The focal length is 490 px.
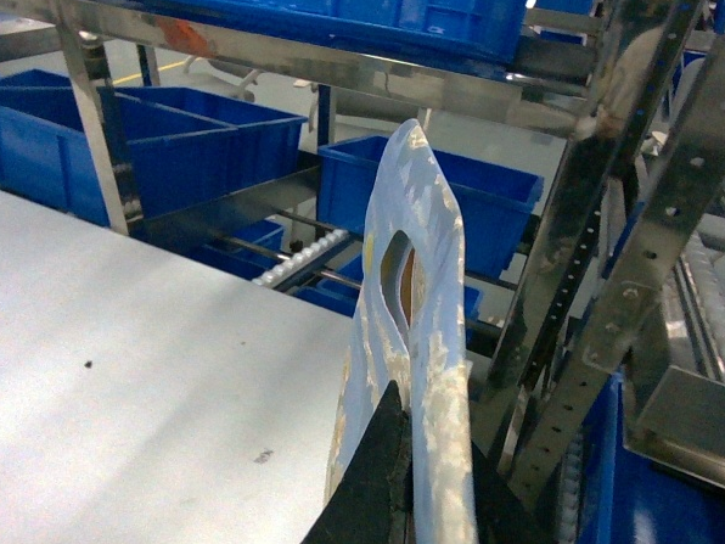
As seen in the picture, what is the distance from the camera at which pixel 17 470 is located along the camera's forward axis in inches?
18.51

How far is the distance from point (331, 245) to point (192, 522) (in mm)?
663

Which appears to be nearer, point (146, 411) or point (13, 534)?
point (13, 534)

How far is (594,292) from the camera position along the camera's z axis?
0.519m

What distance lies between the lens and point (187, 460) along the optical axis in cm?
48.7

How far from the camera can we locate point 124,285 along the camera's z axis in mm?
704

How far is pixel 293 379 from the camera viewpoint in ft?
1.895

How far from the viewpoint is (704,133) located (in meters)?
0.417

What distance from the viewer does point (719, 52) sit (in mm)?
386

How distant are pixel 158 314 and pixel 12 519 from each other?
28.2 cm

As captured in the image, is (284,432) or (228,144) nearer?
(284,432)

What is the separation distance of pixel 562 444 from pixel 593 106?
47.7 cm

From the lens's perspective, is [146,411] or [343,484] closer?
[343,484]

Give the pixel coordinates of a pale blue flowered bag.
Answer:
(422, 285)

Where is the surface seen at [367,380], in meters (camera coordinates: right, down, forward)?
(0.001, 0.029, 0.129)

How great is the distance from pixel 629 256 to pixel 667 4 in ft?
0.739

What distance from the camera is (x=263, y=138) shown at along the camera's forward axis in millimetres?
1206

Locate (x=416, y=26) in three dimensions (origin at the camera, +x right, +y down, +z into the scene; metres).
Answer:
(0.048, -0.219, 0.437)
